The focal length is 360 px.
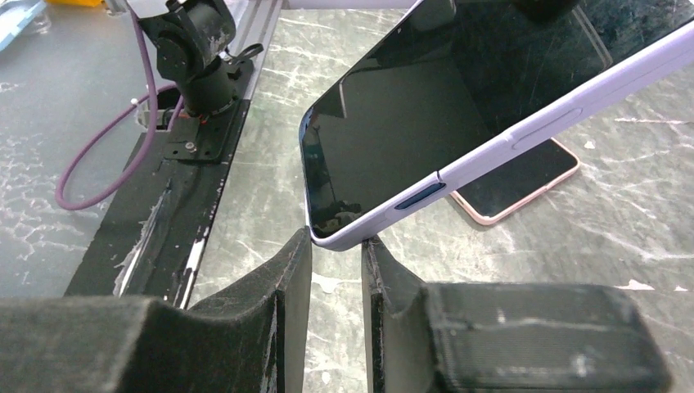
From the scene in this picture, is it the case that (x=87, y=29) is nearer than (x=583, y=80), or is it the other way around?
(x=583, y=80)

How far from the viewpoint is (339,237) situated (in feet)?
0.419

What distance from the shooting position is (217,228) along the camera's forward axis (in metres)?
0.374

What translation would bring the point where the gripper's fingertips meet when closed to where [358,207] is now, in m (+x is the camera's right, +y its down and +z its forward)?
(0.008, -0.014, -0.025)

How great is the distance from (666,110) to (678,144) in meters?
0.061

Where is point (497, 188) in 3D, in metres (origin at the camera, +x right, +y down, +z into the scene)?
(0.155, -0.007, 0.380)

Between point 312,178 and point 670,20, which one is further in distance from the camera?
point 312,178

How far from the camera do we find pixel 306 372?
0.292 metres

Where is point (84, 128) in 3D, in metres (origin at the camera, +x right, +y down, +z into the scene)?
(-0.355, -0.087, 0.464)

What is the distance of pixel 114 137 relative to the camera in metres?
0.452

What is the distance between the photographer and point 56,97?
1.656 ft

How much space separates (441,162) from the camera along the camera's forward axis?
106mm

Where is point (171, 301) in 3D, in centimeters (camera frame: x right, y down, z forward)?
(-16.9, 9.9, 32.8)

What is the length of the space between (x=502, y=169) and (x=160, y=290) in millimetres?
374

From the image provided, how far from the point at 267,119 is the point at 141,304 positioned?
45.8cm

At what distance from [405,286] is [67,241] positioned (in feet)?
1.375

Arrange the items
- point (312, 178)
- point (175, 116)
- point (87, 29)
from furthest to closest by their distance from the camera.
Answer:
point (87, 29) > point (175, 116) > point (312, 178)

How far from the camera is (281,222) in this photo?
0.376 meters

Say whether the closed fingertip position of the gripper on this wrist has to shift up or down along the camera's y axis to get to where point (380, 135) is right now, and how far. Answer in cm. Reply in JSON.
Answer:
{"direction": "up", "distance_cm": 4.0}

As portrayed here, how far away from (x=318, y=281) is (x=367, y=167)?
233 mm

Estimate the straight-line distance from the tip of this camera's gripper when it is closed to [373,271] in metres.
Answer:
0.051

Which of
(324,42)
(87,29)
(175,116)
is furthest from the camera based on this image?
(87,29)

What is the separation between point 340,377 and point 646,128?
0.470m

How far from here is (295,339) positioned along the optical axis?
0.332 ft

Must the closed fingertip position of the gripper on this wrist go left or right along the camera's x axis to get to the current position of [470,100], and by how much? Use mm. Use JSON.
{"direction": "right", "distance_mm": 40}

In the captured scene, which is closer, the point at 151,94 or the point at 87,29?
the point at 151,94

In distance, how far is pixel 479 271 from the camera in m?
0.339
